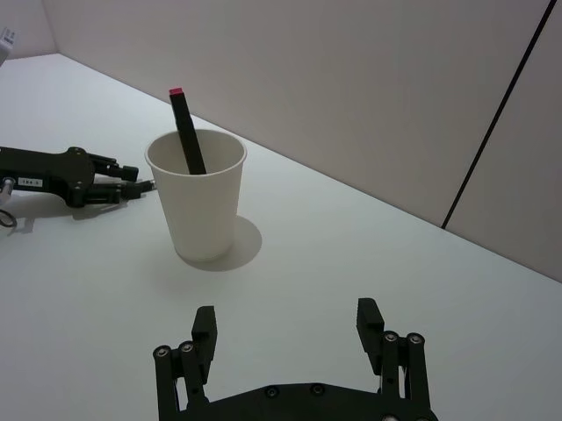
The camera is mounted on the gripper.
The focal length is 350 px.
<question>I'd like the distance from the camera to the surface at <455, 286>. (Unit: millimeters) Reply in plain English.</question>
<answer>Depth: 371 millimetres.</answer>
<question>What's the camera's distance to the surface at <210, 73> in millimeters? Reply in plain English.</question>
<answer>Approximately 581 millimetres.</answer>
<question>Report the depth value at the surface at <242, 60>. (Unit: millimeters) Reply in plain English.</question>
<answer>The depth is 521 millimetres.</answer>
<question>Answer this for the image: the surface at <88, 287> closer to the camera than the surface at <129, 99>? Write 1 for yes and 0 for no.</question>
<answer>1</answer>
